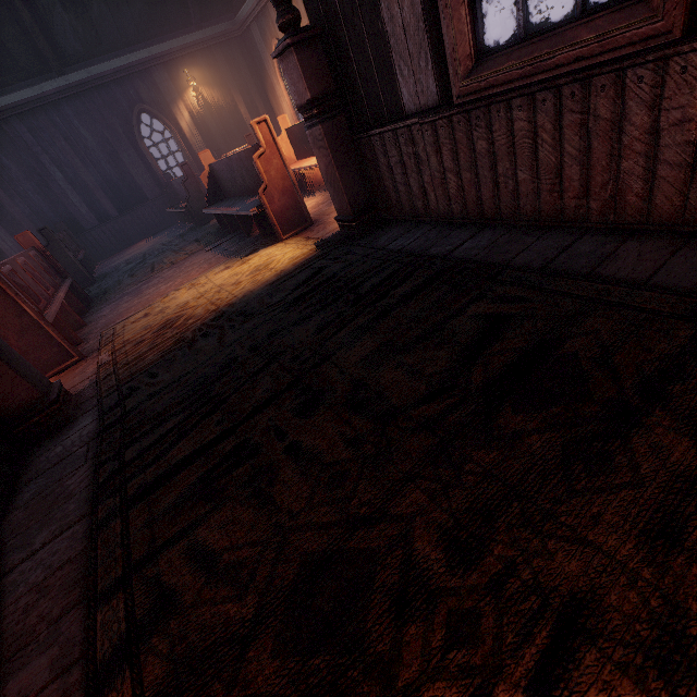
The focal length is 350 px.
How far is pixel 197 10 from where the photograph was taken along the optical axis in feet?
32.1

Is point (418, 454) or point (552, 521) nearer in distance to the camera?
point (552, 521)

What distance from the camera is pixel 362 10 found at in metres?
2.60

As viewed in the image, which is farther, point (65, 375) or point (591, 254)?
point (65, 375)

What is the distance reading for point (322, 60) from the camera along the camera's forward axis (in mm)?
2928

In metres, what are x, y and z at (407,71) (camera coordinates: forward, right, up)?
(2.59, 0.44, 2.06)

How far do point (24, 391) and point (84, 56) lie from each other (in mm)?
11331

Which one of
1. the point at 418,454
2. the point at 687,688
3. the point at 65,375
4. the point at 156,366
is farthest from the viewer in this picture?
the point at 65,375

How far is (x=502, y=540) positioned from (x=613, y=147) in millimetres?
2081

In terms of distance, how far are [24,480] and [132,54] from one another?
39.9 feet

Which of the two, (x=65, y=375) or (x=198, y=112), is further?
(x=198, y=112)

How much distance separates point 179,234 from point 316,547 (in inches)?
358

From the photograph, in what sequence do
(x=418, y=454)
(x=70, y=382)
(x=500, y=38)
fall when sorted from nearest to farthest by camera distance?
(x=418, y=454), (x=70, y=382), (x=500, y=38)

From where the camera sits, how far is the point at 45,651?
50.5 inches

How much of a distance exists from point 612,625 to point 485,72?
8.74 feet

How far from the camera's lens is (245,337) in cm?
266

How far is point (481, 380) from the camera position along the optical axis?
150 cm

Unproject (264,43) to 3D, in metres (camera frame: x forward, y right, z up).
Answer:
(10.23, -2.48, 8.97)

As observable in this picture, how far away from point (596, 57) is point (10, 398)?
162 inches

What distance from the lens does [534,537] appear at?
99cm

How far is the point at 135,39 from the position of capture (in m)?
9.58

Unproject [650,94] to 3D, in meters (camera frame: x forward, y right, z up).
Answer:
(1.64, 1.42, 1.19)

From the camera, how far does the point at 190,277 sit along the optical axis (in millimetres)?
4938
